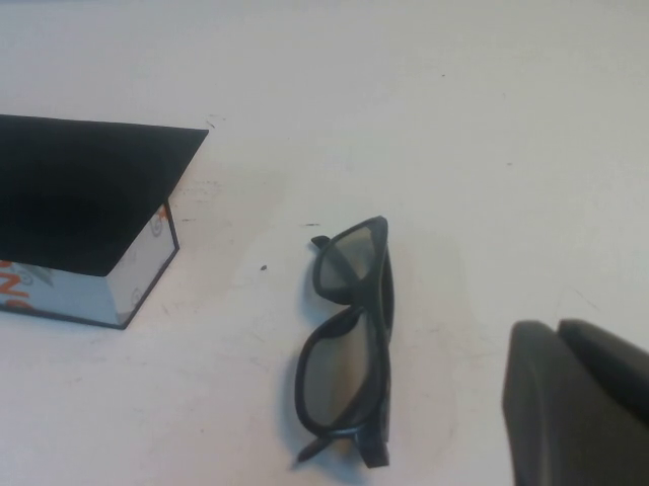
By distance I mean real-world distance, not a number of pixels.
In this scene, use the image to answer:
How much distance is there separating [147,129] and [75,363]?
0.522 feet

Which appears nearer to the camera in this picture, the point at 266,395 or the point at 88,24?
the point at 266,395

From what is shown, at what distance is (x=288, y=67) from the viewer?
55.8 centimetres

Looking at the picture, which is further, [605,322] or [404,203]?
[404,203]

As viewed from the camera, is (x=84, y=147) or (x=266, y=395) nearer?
(x=266, y=395)

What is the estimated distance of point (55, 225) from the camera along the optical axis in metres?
0.331

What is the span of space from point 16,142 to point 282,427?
10.21 inches

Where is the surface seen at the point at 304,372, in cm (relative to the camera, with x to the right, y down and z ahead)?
(-0.9, 5.7, 30.1)

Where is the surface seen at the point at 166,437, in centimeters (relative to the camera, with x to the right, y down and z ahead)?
(-7.0, 8.2, 27.9)

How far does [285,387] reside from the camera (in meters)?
0.295

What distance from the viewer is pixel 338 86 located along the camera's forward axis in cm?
52.6

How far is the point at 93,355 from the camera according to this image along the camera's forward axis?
31.8 centimetres

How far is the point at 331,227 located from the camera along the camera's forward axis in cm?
38.6

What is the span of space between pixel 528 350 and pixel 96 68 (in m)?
0.563

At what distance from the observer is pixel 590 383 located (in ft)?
0.287

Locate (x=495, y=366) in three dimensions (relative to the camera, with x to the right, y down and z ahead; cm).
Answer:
(8.3, 5.3, 29.6)

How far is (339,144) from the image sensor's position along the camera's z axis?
459mm

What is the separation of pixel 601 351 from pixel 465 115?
401 mm

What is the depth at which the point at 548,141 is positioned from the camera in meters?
0.442

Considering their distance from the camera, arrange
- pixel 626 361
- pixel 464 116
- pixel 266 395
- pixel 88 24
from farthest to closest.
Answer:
pixel 88 24 > pixel 464 116 > pixel 266 395 > pixel 626 361

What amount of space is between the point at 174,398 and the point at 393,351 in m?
0.108

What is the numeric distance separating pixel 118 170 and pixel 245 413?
17.0cm

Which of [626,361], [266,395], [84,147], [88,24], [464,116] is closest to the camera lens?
[626,361]
